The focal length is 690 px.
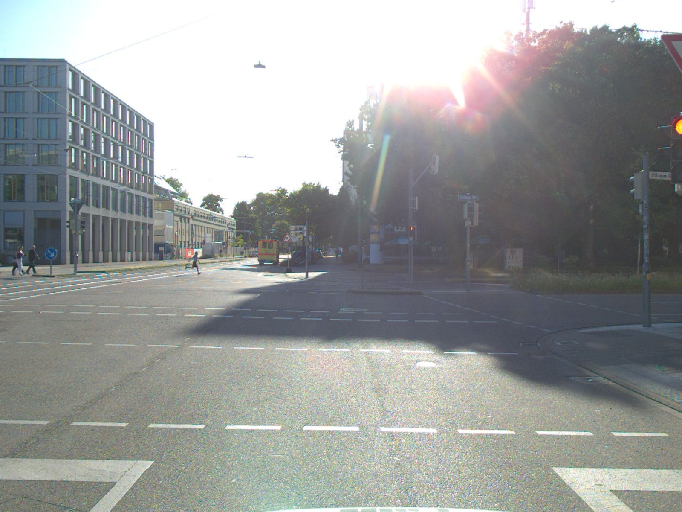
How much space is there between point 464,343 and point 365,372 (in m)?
3.77

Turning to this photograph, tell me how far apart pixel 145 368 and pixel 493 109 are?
36.0 metres

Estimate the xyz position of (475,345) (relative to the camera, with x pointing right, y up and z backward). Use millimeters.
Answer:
(2369, -1514, -12130)

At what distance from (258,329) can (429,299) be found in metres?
9.36

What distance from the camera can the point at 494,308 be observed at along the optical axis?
19.3 metres

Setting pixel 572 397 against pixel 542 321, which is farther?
pixel 542 321

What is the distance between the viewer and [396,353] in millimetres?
11026

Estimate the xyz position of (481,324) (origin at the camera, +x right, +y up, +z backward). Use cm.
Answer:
(323, -149, -1571)

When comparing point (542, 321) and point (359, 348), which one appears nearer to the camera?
point (359, 348)

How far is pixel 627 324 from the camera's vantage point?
15015mm

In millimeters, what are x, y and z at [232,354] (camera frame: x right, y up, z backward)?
(-1651, -1427, -10491)

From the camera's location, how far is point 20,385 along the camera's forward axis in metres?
7.93

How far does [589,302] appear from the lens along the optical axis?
20907mm

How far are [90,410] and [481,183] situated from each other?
38.4 m

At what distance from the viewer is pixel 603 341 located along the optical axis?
479 inches

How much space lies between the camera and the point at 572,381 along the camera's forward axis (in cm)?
884

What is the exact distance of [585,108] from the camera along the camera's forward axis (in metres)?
41.8

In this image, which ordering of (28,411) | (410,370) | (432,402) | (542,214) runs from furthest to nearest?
1. (542,214)
2. (410,370)
3. (432,402)
4. (28,411)

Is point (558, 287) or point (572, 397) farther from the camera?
point (558, 287)

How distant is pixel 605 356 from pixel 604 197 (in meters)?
34.4

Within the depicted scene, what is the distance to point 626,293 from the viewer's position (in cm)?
2374

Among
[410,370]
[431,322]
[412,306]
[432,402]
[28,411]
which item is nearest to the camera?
[28,411]

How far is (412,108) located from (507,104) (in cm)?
972
